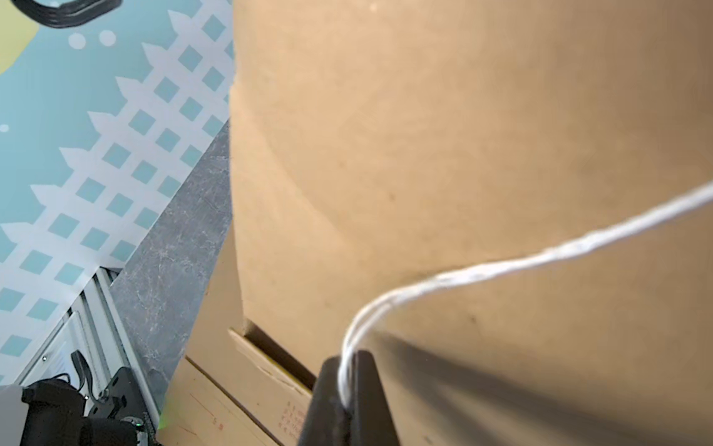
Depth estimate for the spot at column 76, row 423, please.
It's about 40.3 centimeters away.

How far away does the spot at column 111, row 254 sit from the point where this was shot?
Looks like 68.6 centimeters.

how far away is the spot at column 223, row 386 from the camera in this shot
Close to 45.1 centimeters.

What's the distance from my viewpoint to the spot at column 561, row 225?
The depth is 6.3 centimeters.

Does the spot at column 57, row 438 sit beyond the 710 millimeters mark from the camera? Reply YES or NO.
NO.

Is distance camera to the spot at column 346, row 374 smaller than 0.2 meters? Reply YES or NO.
YES.

